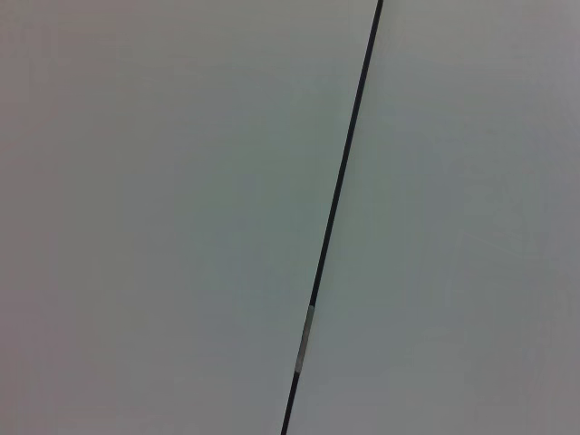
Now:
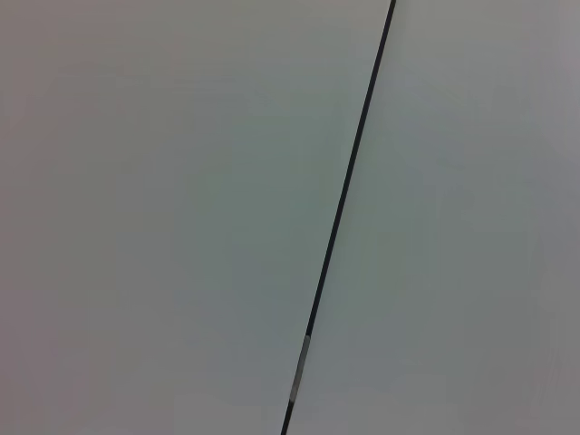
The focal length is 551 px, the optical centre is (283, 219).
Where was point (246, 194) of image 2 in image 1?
[241, 166]
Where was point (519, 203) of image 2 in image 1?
[526, 165]
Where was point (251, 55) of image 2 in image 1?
[241, 19]
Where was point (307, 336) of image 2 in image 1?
[311, 306]
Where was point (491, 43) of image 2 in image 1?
out of view
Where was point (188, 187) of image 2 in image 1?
[181, 160]
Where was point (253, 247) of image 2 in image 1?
[251, 221]
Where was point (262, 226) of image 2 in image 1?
[259, 198]
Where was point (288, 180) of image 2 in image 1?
[285, 150]
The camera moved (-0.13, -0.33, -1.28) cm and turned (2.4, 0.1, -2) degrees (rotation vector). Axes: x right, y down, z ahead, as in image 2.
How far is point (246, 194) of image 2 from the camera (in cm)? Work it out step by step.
Match in image 1: (241, 166)
Lens distortion: small
Corrected for the turn = (241, 166) rotated by (-2.4, -0.1, 2) degrees = (242, 188)
Parallax in y = 188 − 194 = -6 px, too small to triangulate
Estimated depth ≈ 35.2 cm
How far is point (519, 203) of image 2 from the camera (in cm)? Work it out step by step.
Match in image 1: (526, 165)
Lens distortion: small
Corrected for the turn = (526, 165) rotated by (-2.4, -0.1, 2) degrees = (525, 197)
Parallax in x = 525 − 519 = 6 px, too small to triangulate
Estimated depth ≈ 36.9 cm
